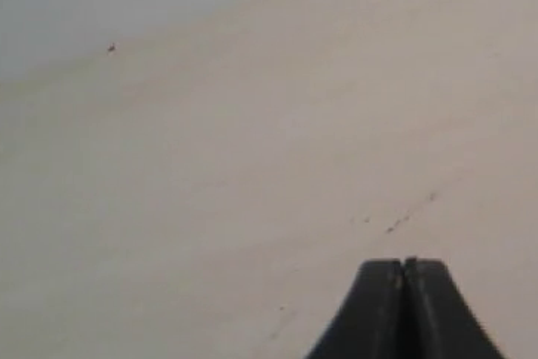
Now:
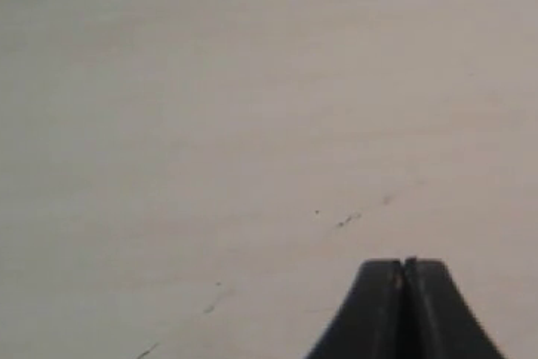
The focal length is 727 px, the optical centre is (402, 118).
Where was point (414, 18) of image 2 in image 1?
[429, 10]
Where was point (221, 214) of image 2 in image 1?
[273, 240]
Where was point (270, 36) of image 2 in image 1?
[293, 59]
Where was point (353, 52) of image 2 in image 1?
[375, 57]
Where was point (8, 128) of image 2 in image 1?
[66, 198]
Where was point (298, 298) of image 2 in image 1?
hidden
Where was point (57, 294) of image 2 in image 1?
[132, 347]
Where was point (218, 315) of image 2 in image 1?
[284, 338]
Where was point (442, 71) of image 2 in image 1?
[464, 57]
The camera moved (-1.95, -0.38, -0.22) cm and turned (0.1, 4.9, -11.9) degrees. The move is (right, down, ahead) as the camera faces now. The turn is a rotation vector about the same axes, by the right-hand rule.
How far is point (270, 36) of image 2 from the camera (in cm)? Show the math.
Match in image 1: (293, 59)
Lens distortion: small
Without the rotation = (293, 59) rotated by (-0.1, -4.9, 11.9) degrees = (244, 31)
Shift in x = 244 - 270 = -26 px
Pixels from centre = 244 - 402 = -158 px
Depth = (focal length * move right - pixels from centre * move ahead) / shift = (727 * (-1.95) - (-158) * (-0.22)) / (-26) = (-1417.65 - 34.76) / (-26) = -1452.41 / (-26) = 55.9 cm
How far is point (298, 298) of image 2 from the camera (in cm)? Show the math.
Match in image 1: hidden, so can't triangulate
Depth by eye ≈ 34.1 cm
